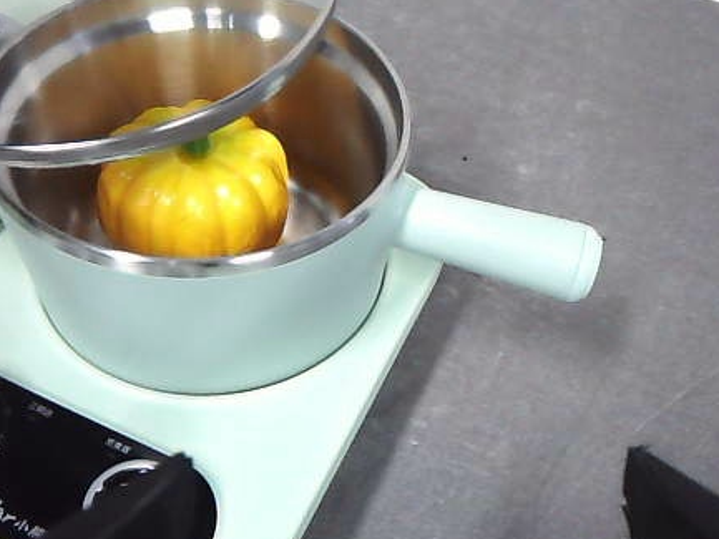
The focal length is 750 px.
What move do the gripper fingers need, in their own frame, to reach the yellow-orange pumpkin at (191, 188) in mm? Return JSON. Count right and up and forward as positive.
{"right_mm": -87, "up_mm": 4, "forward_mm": 191}
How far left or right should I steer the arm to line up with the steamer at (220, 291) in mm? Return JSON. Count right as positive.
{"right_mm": -63}
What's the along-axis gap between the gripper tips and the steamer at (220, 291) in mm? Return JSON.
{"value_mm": 129}
